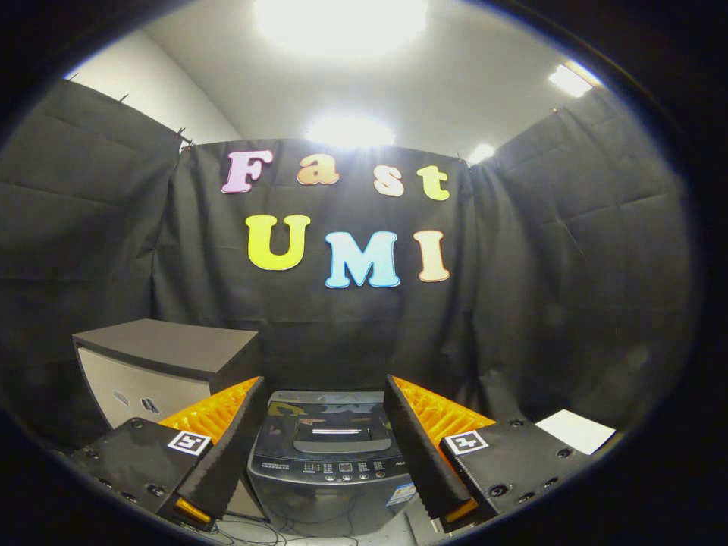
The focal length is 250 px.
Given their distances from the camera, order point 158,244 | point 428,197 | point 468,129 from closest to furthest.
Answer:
point 158,244
point 428,197
point 468,129

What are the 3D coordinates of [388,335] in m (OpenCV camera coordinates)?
(0.121, 0.336, 1.136)

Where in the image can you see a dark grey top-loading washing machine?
[329,462]

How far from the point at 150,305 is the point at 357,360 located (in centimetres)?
104.6

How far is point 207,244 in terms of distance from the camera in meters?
1.005

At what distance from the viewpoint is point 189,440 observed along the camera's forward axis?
5.2 cm

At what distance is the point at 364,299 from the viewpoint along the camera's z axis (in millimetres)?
1134

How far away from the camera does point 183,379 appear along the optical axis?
25.8 centimetres

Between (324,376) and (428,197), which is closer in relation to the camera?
(324,376)

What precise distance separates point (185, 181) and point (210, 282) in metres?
0.664

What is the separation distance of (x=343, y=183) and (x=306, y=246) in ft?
1.438

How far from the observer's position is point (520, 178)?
1.000m

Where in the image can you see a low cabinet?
[166,364]

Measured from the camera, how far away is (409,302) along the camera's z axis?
117.4 centimetres

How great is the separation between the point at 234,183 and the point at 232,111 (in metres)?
2.108

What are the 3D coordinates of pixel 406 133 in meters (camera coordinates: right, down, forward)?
(0.564, -1.919, 2.512)

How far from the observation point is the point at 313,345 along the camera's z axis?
42.26 inches

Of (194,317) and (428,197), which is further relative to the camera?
(428,197)

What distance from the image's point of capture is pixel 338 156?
1.259m
